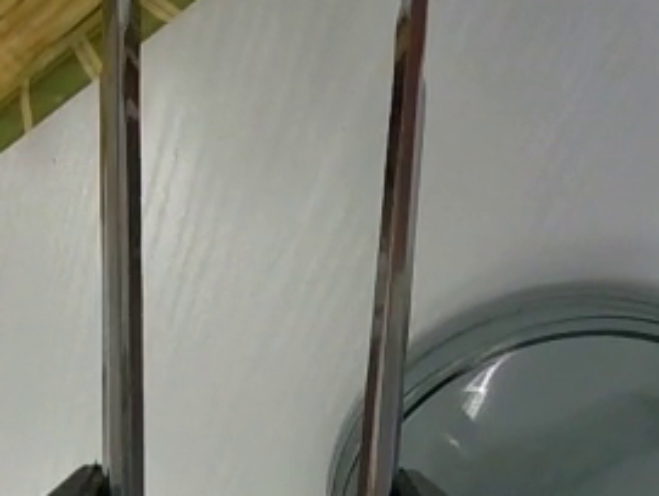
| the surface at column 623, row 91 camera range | 26 centimeters |
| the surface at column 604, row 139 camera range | 26 centimeters |
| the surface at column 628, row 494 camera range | 30 centimeters |
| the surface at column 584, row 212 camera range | 27 centimeters |
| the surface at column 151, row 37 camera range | 24 centimeters |
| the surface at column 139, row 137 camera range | 25 centimeters |
